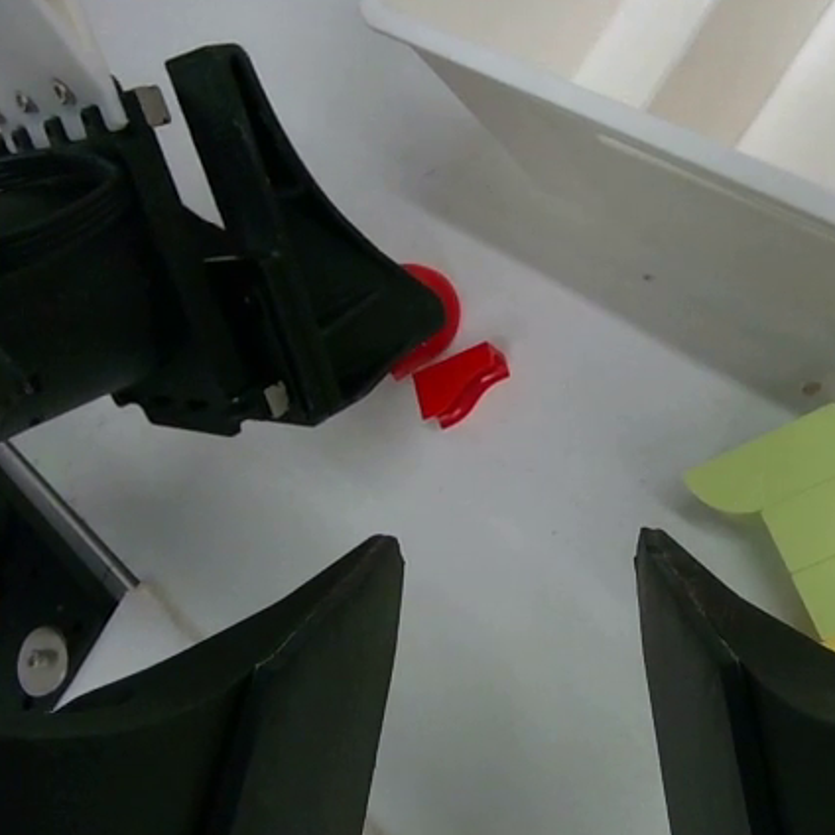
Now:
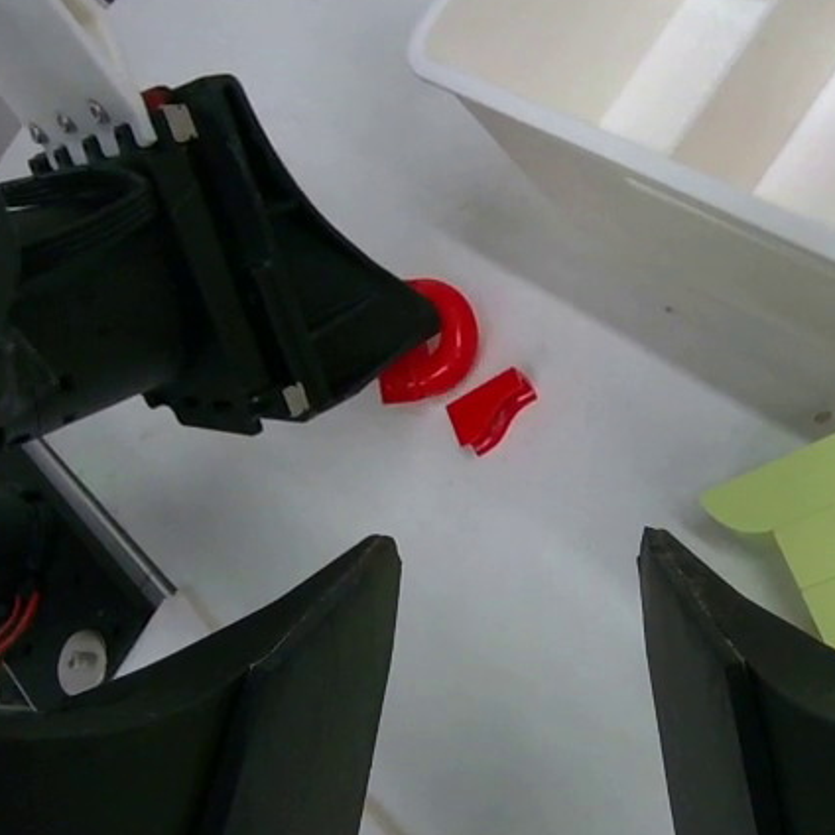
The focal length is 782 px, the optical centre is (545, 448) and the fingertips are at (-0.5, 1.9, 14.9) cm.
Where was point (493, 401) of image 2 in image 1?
[463, 375]
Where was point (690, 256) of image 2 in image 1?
[670, 220]
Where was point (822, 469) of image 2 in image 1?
[811, 444]
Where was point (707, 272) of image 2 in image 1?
[689, 237]
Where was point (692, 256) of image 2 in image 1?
[672, 220]
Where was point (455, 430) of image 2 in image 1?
[419, 402]
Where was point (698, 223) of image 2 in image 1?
[678, 183]
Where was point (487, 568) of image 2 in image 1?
[460, 552]
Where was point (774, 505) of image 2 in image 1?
[762, 483]
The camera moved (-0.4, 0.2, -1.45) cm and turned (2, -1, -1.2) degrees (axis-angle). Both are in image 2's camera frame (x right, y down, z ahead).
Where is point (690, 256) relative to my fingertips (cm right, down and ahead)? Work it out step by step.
In image 1: (670, 220)
Lens distortion: small
With the camera's turn undone = (670, 220) rotated by (-2, 1, 1.2) degrees = (687, 251)
Shift in y = 251 - 256 = -5 px, too small to triangulate
Depth ~ 25.6 cm
Right of the camera = (x - centre x) * depth / focal length = (690 - 545) * 25.6 / 782 = 4.7 cm
Down from the camera = (y - centre y) * depth / focal length = (256 - 448) * 25.6 / 782 = -6.3 cm
Offset = (right, down, depth) - fingertips = (4.7, -6.3, 25.6) - (-0.5, 1.9, 14.9) = (5.2, -8.2, 10.7) cm
Between the fingers? no
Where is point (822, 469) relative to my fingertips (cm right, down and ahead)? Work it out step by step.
In image 1: (811, 444)
Lens distortion: small
With the camera's turn undone = (811, 444) rotated by (-2, 1, 1.2) degrees = (826, 477)
Shift in y = 477 - 469 = 8 px, too small to triangulate
Depth ~ 22.5 cm
Right of the camera = (x - centre x) * depth / focal length = (822 - 545) * 22.5 / 782 = 8.0 cm
Down from the camera = (y - centre y) * depth / focal length = (469 - 448) * 22.5 / 782 = 0.6 cm
Offset = (right, down, depth) - fingertips = (8.0, 0.6, 22.5) - (-0.5, 1.9, 14.9) = (8.5, -1.3, 7.6) cm
Between the fingers? no
